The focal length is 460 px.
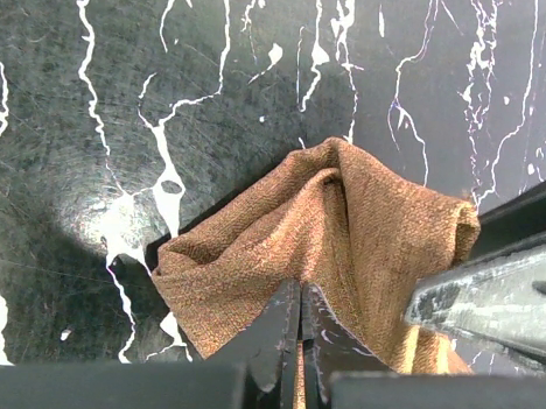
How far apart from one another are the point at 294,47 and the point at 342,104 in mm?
31

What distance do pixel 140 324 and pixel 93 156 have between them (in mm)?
56

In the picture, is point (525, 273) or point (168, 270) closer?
point (525, 273)

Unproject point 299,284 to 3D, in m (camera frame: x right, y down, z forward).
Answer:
(0.008, 0.025, 0.138)

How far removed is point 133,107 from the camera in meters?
0.152

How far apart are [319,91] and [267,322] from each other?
11.2 centimetres

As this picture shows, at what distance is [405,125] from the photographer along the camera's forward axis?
215 mm

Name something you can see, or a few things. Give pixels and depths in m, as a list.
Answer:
- napkin (320,227): 0.154 m

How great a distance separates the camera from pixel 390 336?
0.136 meters

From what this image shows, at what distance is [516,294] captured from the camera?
0.117 meters

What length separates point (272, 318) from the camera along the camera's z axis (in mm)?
109

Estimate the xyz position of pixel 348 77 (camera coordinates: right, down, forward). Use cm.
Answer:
(3.2, -5.4, 19.7)

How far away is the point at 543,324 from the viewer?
11.8cm

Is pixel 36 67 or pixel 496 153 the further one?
pixel 496 153

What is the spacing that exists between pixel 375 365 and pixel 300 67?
0.134m

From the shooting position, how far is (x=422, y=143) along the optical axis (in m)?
0.221

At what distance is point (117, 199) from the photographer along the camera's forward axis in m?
0.150
